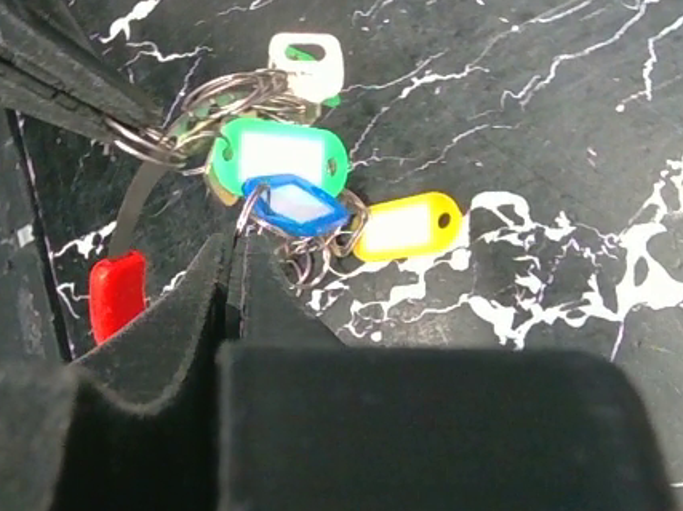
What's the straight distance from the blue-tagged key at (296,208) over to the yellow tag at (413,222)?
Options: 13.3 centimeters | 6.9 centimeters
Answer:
6.9 centimeters
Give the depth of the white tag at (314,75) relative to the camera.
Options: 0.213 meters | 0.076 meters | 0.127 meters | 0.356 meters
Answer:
0.213 meters
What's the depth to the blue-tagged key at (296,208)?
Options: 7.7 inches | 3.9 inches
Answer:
7.7 inches
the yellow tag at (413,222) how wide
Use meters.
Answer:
0.021 meters
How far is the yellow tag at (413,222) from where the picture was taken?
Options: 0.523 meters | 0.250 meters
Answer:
0.250 meters
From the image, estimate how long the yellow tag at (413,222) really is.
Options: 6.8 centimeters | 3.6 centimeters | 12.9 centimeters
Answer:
3.6 centimeters
